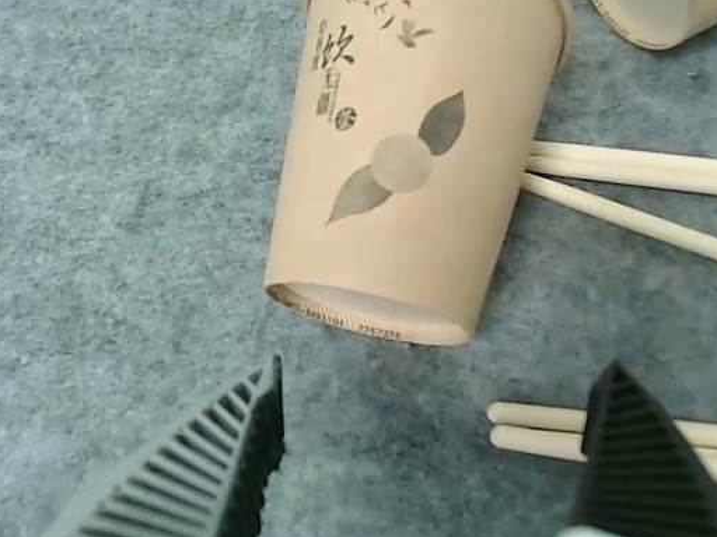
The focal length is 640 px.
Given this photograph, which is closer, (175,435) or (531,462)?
(175,435)

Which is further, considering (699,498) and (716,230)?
(716,230)

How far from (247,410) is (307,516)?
0.056 meters

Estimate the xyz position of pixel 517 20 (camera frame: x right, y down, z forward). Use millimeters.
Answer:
(34, -53, 135)

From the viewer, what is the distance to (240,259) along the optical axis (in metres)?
0.173

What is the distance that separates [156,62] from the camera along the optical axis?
19.8cm

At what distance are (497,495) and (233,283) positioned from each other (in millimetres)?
84

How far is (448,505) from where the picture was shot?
14.8 cm

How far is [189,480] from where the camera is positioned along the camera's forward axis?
9.0 cm

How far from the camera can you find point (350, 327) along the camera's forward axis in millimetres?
161

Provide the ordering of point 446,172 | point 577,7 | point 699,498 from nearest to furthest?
1. point 699,498
2. point 446,172
3. point 577,7

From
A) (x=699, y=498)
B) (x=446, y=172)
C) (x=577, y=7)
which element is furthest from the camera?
(x=577, y=7)

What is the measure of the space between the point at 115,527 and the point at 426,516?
0.085 m

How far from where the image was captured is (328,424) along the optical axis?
0.156 meters

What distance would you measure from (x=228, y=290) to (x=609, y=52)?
0.128 m

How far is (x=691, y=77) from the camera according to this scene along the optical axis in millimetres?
181

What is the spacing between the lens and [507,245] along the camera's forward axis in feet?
0.545

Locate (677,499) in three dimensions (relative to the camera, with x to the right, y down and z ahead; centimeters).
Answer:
(4.0, 2.9, 8.2)

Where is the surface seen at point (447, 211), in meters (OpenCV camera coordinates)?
(0.018, -0.011, 0.129)

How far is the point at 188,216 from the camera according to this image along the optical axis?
0.586ft

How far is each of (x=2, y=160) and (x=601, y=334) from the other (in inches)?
6.91

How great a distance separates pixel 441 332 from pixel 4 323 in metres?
0.117
